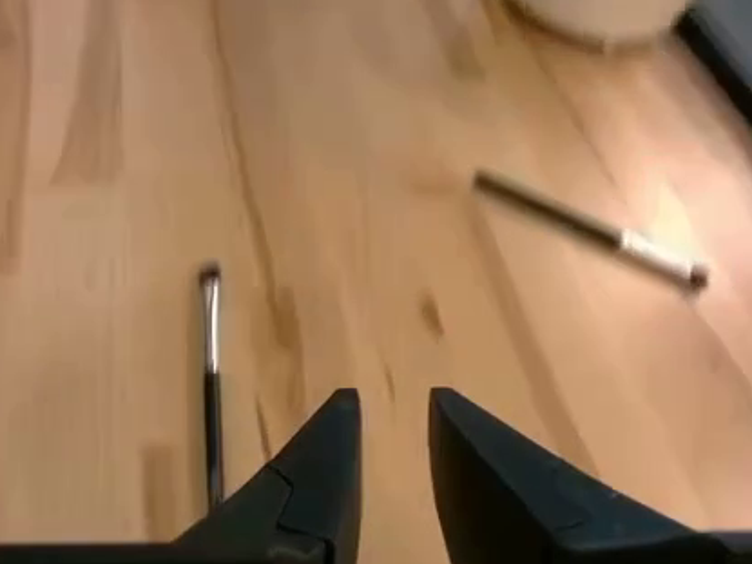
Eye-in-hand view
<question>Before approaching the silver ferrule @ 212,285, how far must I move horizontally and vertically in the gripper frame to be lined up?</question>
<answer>0.069 meters left, 0.021 meters down.</answer>
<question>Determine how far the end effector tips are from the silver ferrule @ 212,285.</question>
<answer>0.162 meters.</answer>
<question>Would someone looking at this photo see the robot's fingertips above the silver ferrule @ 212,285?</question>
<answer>No.</answer>
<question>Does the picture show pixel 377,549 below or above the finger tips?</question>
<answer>Below.</answer>
